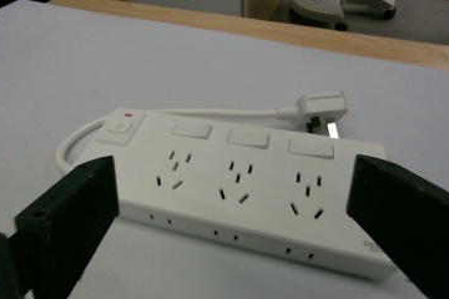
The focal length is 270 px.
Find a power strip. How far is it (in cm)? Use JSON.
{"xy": [240, 185], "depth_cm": 17.5}
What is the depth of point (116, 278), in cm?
16.5
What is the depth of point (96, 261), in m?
0.173
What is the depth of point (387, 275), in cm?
14.7
